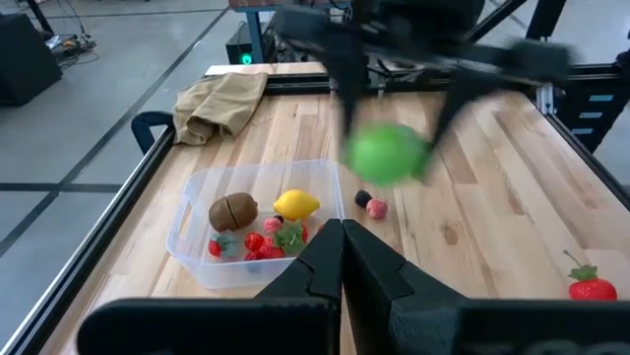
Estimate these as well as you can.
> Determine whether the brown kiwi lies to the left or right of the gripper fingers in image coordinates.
Left.
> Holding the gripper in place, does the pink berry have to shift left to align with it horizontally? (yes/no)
Yes.
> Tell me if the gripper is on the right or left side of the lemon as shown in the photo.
Right.
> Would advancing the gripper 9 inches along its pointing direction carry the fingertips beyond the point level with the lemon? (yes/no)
No.
